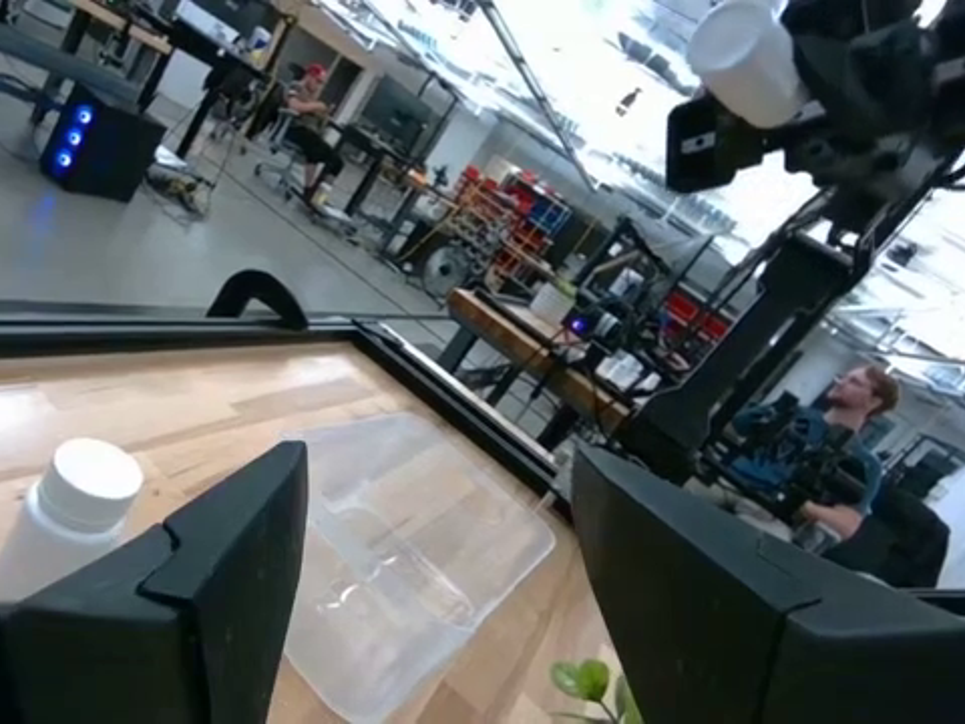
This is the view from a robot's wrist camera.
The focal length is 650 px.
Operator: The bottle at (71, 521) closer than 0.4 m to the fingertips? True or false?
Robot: true
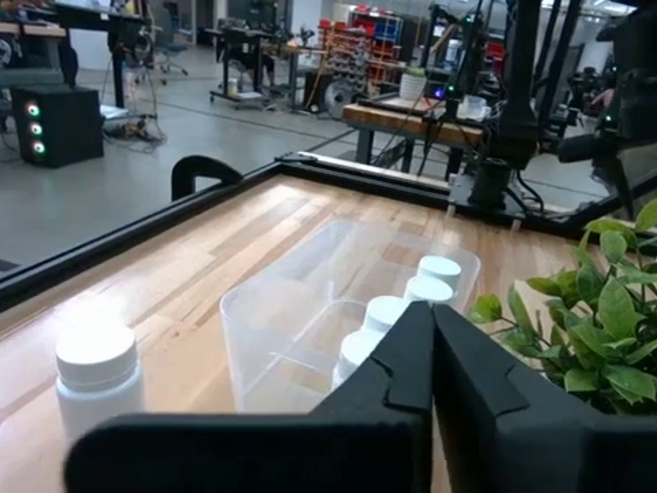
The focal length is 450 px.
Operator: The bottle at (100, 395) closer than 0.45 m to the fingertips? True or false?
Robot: true
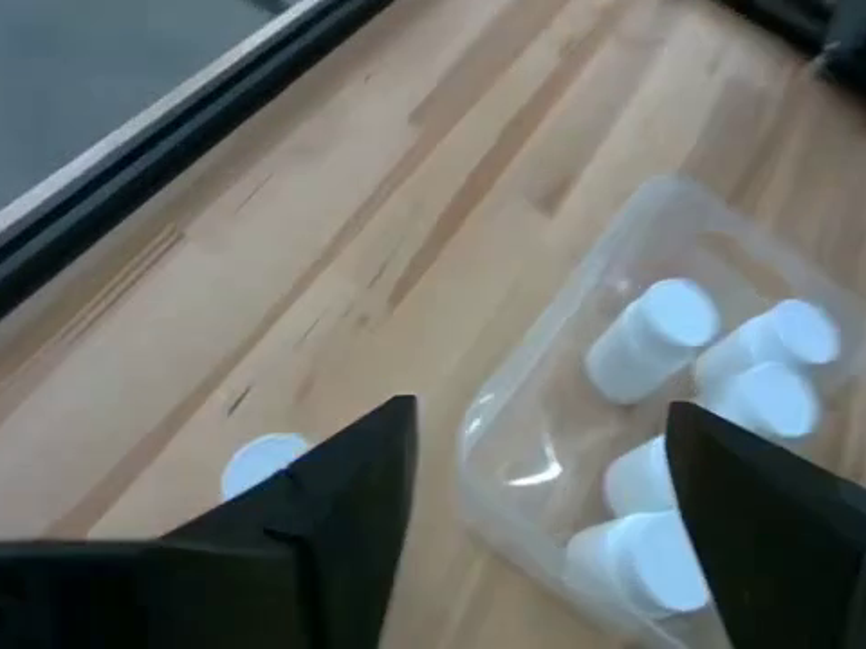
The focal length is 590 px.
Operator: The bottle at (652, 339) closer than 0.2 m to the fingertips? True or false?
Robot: true
